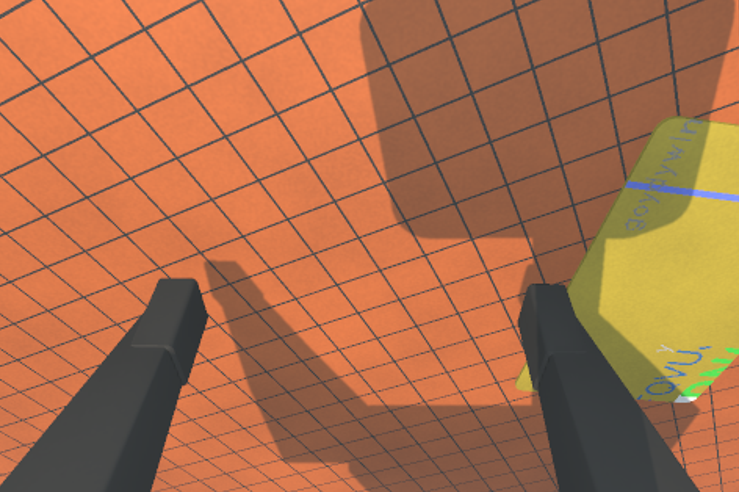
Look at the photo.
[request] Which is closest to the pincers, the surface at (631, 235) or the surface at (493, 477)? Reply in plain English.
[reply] the surface at (631, 235)
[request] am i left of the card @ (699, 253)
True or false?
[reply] true
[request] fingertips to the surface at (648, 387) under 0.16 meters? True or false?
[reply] true
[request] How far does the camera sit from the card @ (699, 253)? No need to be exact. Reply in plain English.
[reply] I'd estimate 0.11 meters.
